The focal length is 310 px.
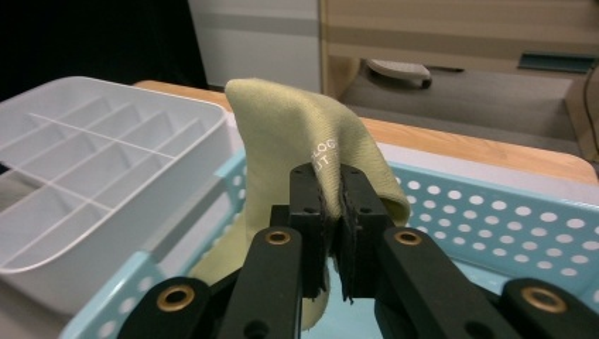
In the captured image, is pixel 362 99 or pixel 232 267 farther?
pixel 362 99

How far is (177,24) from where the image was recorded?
144.4cm

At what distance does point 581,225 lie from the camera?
0.203m

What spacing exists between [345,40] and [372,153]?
1.422 metres

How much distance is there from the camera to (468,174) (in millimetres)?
351

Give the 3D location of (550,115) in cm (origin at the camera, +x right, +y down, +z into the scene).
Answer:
(124.1, -26.9, 150.1)

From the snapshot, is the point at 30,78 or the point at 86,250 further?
the point at 30,78

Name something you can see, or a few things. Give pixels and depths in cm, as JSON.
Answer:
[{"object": "white gridded organizer", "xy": [91, 163], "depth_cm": 33.1}, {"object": "soft yellow-beige sock", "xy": [297, 133], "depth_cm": 11.4}, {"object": "perforated blue basket", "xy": [495, 218], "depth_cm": 22.7}]

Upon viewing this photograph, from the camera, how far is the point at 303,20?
4.556 ft

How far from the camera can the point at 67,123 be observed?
1.349 ft

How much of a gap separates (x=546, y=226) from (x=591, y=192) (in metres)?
0.166

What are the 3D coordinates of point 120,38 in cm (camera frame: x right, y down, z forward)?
(-77.7, -57.2, 133.2)

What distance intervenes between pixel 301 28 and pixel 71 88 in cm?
115.5

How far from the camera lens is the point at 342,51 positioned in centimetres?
144.3

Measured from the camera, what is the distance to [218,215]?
10.94 inches

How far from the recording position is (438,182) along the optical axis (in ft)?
0.760

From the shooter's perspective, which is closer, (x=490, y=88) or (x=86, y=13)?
(x=86, y=13)

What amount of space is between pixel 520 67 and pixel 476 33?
0.705 ft
